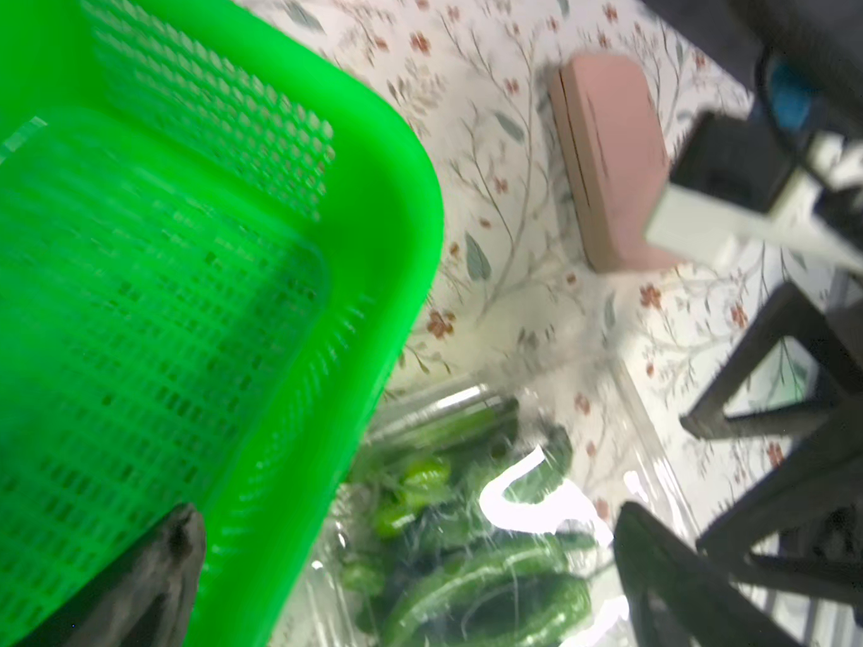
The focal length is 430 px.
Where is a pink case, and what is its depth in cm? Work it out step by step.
Position in the image: (613, 143)
Opposite edges: (592, 54), (642, 270)
Size in the image = √((642 − 592)² + (270 − 54)²) = 222 px
Physical size ≈ 16.2 cm
Distance from the camera = focal length × physical size / size in the image = 430 × 16.2 / 222 = 31.4 cm
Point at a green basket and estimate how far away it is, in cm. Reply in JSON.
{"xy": [120, 216], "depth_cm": 24.1}
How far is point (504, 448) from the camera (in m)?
0.235
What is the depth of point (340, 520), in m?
0.222
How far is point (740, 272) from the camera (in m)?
0.339
